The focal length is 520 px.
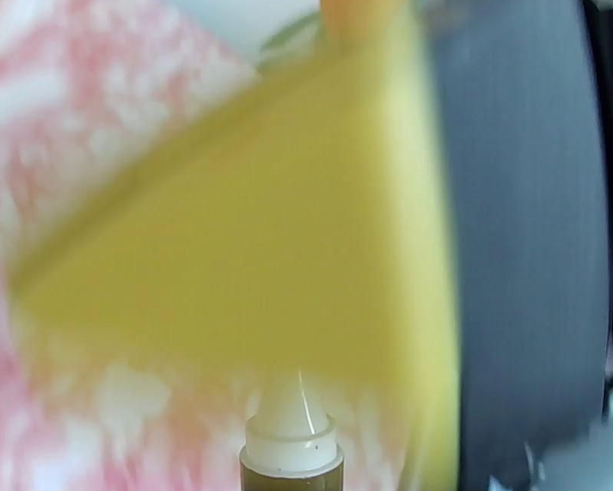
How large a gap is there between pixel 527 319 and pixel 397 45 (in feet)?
0.088

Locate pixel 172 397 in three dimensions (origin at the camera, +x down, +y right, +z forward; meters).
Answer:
(0.093, -0.082, 0.302)

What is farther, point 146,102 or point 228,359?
point 146,102

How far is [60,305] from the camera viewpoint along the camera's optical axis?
0.132ft

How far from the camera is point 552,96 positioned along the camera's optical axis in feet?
0.143

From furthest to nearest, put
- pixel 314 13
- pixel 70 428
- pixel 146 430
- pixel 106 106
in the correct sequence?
pixel 314 13
pixel 106 106
pixel 146 430
pixel 70 428

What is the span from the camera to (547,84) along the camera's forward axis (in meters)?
0.043

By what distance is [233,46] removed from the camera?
23.07 inches

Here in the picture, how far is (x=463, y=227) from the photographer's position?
0.038 meters

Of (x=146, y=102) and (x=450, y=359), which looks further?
(x=146, y=102)

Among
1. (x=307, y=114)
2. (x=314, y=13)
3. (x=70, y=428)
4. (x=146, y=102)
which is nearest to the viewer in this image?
(x=307, y=114)

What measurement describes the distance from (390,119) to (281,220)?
0.033 ft

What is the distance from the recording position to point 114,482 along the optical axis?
0.249 meters

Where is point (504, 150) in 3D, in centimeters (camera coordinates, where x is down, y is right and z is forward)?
(-0.8, 1.6, 4.0)

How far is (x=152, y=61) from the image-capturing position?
1.580ft

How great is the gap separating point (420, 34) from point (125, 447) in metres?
0.287

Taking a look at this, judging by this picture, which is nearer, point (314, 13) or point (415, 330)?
point (415, 330)

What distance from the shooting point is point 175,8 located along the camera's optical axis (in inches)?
22.52

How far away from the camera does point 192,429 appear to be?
0.297 m

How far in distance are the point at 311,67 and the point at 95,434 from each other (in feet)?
0.923

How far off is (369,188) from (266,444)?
0.141 feet

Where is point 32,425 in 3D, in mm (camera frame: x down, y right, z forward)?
(96, -151, 241)
